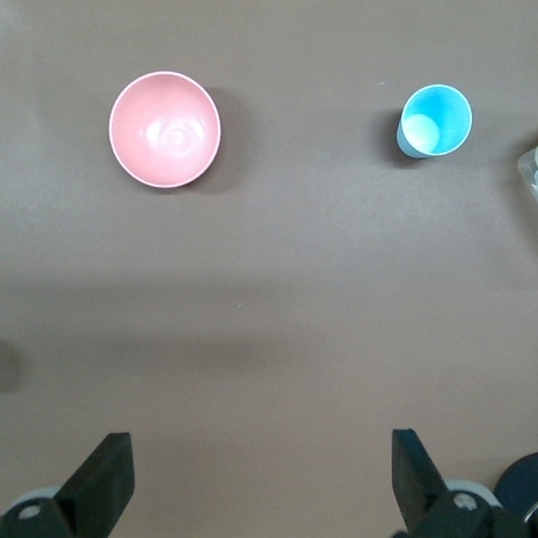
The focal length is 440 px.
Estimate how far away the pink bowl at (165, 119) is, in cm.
52.0
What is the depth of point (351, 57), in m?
0.55
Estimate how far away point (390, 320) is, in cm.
58.4
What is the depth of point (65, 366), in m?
0.61
